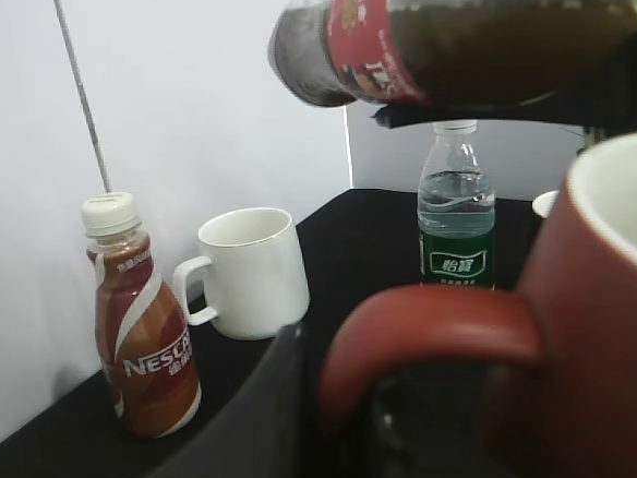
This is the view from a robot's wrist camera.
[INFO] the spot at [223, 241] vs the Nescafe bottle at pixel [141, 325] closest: The Nescafe bottle at pixel [141, 325].
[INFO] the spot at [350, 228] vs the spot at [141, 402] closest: The spot at [141, 402].
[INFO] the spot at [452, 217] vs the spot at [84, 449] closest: The spot at [84, 449].
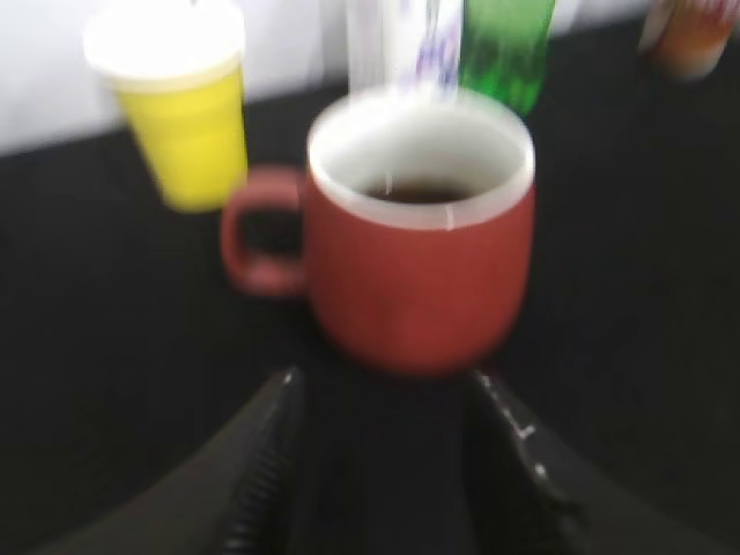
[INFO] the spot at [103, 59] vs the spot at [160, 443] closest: The spot at [160, 443].
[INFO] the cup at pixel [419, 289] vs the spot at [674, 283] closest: The cup at pixel [419, 289].
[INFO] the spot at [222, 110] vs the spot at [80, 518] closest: The spot at [80, 518].
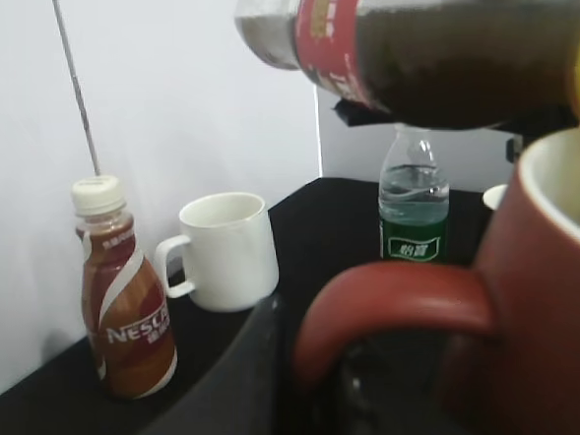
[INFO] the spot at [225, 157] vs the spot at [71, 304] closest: The spot at [71, 304].
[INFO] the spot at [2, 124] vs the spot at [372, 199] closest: The spot at [2, 124].
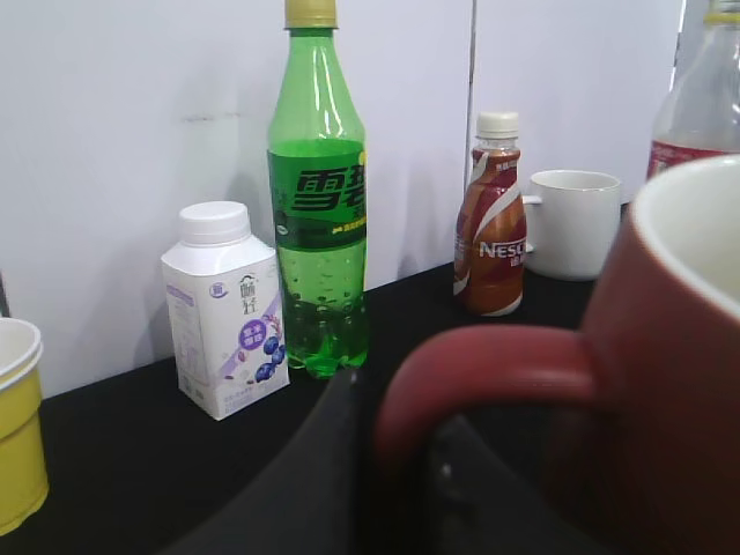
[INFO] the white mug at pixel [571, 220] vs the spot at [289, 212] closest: The spot at [289, 212].
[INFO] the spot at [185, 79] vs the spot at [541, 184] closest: The spot at [185, 79].
